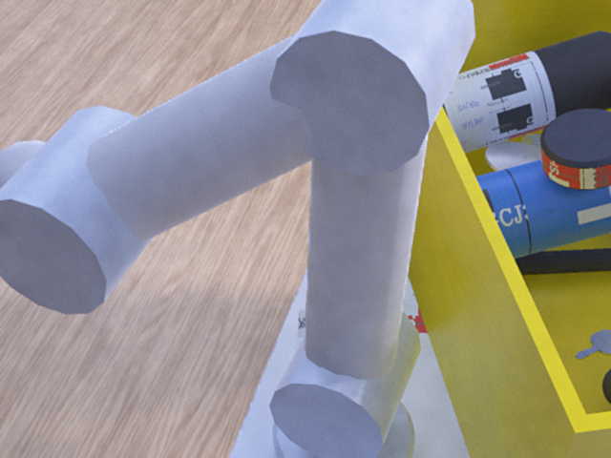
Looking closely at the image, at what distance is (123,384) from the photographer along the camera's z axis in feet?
5.870

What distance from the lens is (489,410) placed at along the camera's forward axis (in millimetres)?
766

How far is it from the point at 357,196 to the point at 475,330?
248mm

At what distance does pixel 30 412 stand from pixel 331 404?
117.7 cm

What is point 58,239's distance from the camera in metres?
0.561

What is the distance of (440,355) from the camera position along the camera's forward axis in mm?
901

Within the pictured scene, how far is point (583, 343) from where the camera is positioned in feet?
3.055

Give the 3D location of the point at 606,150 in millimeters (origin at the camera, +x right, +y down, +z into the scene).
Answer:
(273, -71, 847)

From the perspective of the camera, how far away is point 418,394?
0.886 meters

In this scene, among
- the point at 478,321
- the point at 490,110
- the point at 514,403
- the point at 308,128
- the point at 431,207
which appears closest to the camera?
the point at 308,128

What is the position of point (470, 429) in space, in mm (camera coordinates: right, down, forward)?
(146, 178, 827)

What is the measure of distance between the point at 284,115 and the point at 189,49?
2.197m

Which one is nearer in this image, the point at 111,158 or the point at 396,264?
the point at 111,158

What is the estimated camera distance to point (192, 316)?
1.919 metres

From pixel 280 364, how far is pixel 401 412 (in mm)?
141

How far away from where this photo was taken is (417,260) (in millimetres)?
953

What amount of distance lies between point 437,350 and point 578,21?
448 mm

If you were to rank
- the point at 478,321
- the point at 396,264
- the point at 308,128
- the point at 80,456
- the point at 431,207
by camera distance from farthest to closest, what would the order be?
the point at 80,456
the point at 431,207
the point at 478,321
the point at 396,264
the point at 308,128

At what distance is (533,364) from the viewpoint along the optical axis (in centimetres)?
65.5

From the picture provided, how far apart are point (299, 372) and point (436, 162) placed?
24.7cm

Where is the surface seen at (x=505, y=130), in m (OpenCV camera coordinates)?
(0.222, -0.110, 1.036)

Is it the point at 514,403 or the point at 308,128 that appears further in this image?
the point at 514,403

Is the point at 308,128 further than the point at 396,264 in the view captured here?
No
